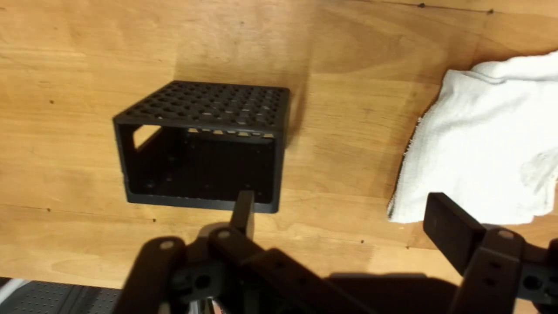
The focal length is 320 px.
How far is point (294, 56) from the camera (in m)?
0.347
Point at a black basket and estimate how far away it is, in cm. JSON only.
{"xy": [210, 156], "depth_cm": 35.5}
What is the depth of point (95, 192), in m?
0.445
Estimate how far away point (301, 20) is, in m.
0.331
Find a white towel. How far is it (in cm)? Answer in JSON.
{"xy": [481, 155], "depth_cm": 36.6}
